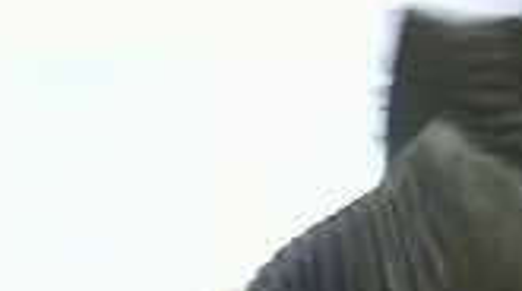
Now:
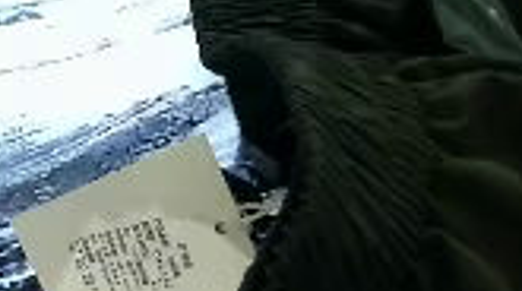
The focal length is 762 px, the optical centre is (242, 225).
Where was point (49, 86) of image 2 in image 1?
[128, 268]
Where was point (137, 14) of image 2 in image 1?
[230, 203]
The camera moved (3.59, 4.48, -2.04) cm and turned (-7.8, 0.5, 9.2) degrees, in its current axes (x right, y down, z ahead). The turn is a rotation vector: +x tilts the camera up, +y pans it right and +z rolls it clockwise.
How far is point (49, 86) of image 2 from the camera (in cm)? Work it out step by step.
In image 1: (128, 268)
Lens distortion: small
With the camera's turn undone = (128, 268) rotated by (7.8, -0.5, -9.2) degrees = (121, 183)
Disparity in y = 183 - 86 = 97 px
Pixels from centre = 183 - 225 = -42 px
Depth = (focal length · move down - pixels from centre · move ahead) / disparity = (762 · 4.48 - (-42) · (-2.04)) / 97 = (3413.76 - 85.68) / 97 = 3328.08 / 97 = 34.3 cm
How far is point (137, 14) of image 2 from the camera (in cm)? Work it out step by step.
In image 1: (230, 203)
Lens distortion: small
With the camera's turn undone = (230, 203) rotated by (7.8, -0.5, -9.2) degrees = (211, 101)
Disparity in y = 101 - 14 = 87 px
Pixels from centre = 101 - 225 = -124 px
Depth = (focal length · move down - pixels from centre · move ahead) / disparity = (762 · 4.48 - (-124) · (-2.04)) / 87 = (3413.76 - 252.96) / 87 = 3160.8 / 87 = 36.3 cm
